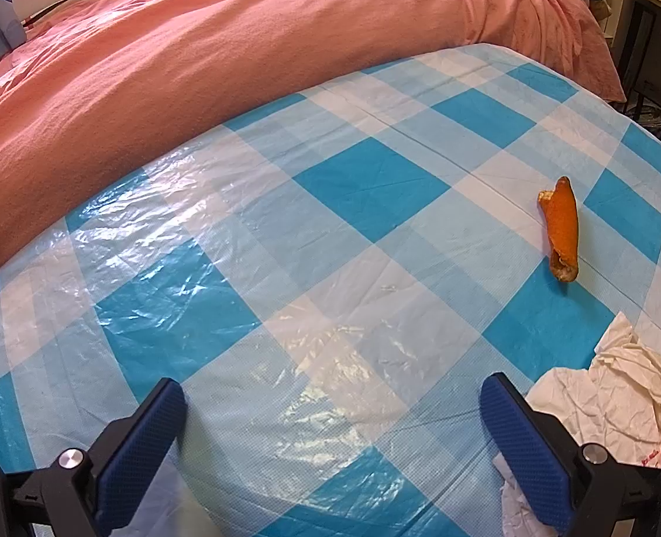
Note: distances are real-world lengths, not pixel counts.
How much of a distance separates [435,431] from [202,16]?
0.324 metres

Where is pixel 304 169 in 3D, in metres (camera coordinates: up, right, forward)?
(0.049, -0.013, 0.175)

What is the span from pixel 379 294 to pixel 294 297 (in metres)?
0.031

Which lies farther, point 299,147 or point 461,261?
point 299,147

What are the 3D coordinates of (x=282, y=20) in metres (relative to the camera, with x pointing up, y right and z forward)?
(0.188, -0.036, 0.224)

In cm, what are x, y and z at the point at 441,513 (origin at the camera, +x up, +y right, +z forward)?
(-7.3, 3.3, 8.6)

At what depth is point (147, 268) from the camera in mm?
143

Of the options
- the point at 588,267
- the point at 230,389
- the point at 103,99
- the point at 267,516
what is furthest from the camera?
the point at 103,99

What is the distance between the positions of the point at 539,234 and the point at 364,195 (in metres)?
0.085

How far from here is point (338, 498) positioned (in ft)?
0.298

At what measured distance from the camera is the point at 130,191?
174mm

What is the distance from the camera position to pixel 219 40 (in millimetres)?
208

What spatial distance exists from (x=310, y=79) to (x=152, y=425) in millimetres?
230

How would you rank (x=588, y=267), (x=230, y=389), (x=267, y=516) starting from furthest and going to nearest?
(x=588, y=267) → (x=230, y=389) → (x=267, y=516)

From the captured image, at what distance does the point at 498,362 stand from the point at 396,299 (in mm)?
44

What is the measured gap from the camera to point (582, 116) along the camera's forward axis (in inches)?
8.37

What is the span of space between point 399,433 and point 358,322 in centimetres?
4.1

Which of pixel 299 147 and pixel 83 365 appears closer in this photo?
pixel 83 365

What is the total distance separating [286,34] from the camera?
0.719ft

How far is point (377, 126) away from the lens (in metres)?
0.197

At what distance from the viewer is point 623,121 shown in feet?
0.702

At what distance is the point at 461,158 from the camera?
7.03 inches

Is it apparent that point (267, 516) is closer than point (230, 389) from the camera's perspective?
Yes
